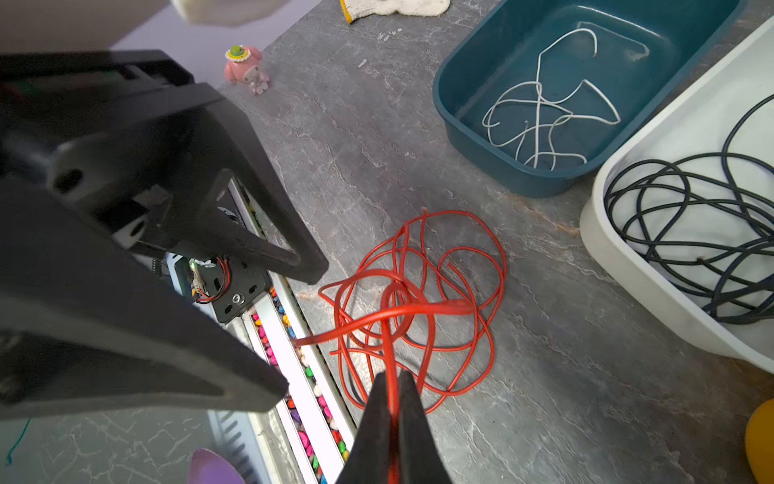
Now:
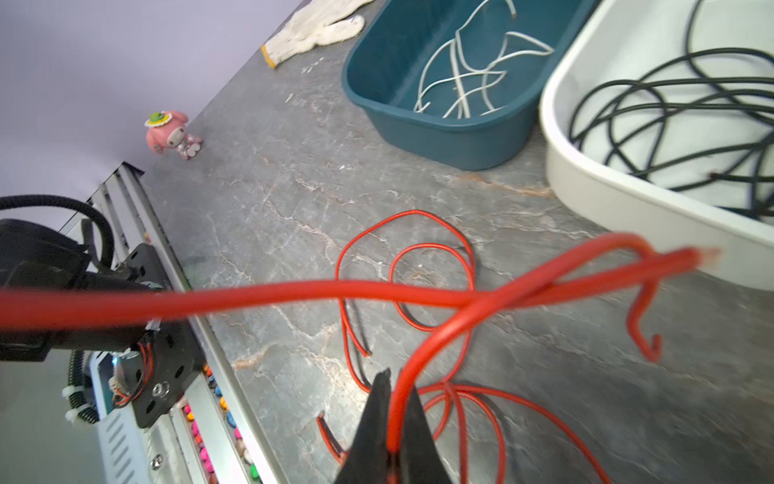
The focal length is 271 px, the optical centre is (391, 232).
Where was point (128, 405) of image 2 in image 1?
[209, 304]
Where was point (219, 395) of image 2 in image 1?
[282, 313]
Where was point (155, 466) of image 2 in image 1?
hidden
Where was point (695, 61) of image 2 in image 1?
[729, 161]
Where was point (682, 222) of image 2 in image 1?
[662, 295]
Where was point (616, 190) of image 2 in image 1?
[628, 261]
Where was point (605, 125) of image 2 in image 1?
[638, 192]
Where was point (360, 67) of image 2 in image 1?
[450, 76]
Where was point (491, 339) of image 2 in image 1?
[503, 329]
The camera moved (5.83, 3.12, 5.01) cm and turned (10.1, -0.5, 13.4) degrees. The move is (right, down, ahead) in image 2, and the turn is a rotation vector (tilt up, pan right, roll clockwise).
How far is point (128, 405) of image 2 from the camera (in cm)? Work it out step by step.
Match in image 1: (209, 304)
Lens distortion: small, but non-square pixels can throw off triangulation
Depth by eye ≈ 25.5 cm
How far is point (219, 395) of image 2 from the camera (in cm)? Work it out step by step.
Match in image 1: (282, 313)
Lens distortion: small, but non-square pixels can throw off triangulation
Depth by eye ≈ 23.9 cm
